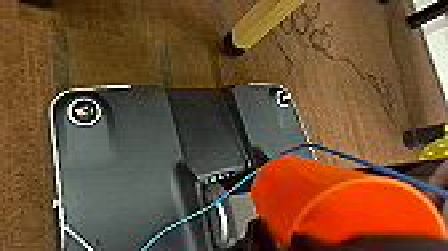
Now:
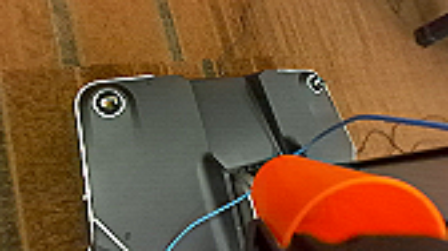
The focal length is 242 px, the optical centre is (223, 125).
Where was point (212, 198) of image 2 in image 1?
[182, 207]
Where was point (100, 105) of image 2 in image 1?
[75, 113]
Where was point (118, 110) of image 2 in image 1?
[94, 119]
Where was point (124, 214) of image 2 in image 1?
[95, 222]
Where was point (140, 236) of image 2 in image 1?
[111, 243]
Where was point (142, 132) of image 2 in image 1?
[117, 140]
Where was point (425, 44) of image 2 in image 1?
hidden
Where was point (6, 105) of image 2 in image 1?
out of view
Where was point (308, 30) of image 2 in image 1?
hidden
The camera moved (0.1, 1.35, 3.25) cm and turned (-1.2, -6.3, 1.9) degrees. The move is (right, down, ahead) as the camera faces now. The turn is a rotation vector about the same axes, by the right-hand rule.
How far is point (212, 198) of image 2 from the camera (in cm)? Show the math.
Same point in image 1: (182, 207)
Lens distortion: small
Without the rotation = (182, 207) rotated by (1.2, 6.3, -1.9) degrees = (212, 201)
Parallax in y = 201 - 198 = 3 px, too small to triangulate
Estimated depth ≈ 44.8 cm
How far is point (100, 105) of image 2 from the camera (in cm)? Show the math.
Same point in image 1: (75, 113)
Lens distortion: small
Without the rotation = (75, 113) rotated by (1.2, 6.3, -1.9) degrees = (109, 113)
Parallax in x = 109 - 100 = 9 px, too small to triangulate
Estimated depth ≈ 43.9 cm
